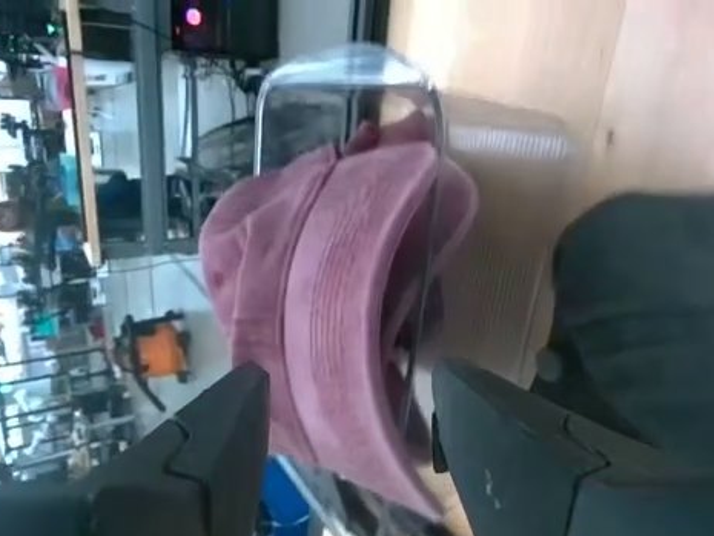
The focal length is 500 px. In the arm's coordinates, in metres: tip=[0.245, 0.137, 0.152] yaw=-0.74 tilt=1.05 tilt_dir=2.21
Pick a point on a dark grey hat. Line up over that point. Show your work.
Dark grey hat: pixel (665, 338)
Where the gripper would land: (640, 303)
Gap right in the image ≈ 0.009 m
Gap up in the image ≈ -0.010 m
Image right, in the arm's axes = (cos(yaw), sin(yaw)) = (cos(-0.74), sin(-0.74)) = (0.738, -0.674)
Image up, in the arm's axes = (-sin(yaw), cos(yaw)) = (0.674, 0.738)
Move = gap right × image right + gap up × image up = 0.009 × (0.738, -0.674) + (-0.010) × (0.674, 0.738) = (0.000, -0.013) m
Target = tip + move = (0.245, 0.137) + (0.000, -0.013) = (0.245, 0.124) m
Length of the move = √(0.000² + (-0.013)²) = 0.013 m
Lined up before moving (within 0.02 m)? 0.013 < 0.02, so yes
